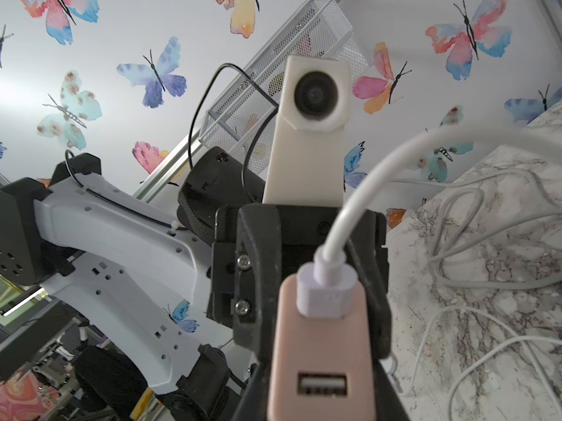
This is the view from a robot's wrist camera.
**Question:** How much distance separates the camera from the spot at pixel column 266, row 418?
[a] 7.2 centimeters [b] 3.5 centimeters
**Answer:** a

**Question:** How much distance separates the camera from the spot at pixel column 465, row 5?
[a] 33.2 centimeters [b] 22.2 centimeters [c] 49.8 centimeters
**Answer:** c

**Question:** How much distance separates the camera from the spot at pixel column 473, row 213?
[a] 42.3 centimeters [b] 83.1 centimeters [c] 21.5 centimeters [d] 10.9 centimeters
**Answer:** a

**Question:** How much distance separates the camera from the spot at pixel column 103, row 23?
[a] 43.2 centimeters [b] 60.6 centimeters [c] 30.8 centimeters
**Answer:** b

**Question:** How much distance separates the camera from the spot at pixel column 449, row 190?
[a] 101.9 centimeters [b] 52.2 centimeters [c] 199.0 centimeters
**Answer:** b

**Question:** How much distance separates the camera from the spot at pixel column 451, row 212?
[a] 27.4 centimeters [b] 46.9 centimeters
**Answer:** b

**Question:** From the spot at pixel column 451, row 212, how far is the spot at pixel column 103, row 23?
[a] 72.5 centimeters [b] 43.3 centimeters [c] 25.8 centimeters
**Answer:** a

